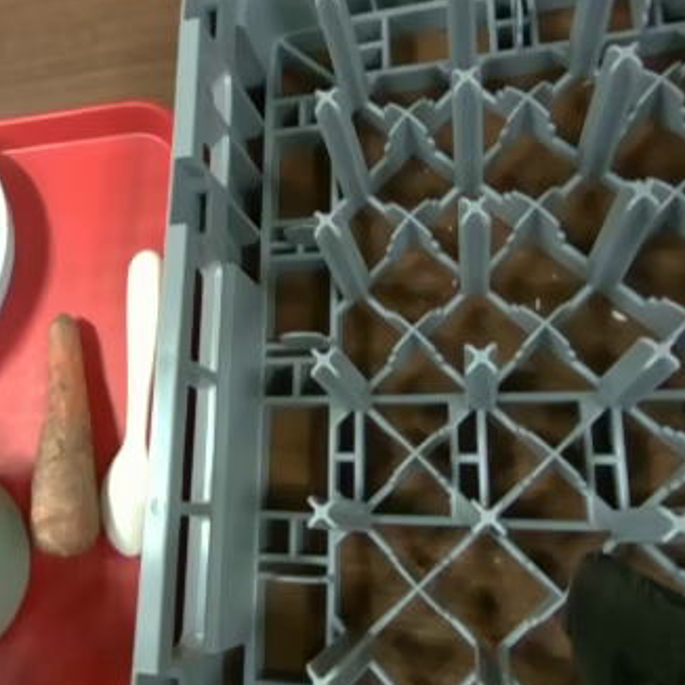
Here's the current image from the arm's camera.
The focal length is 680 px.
### The distance from the gripper fingertips to the dishwasher rack seen at [526, 274] is what?
A) 147 mm B) 255 mm C) 85 mm D) 49 mm
B) 255 mm

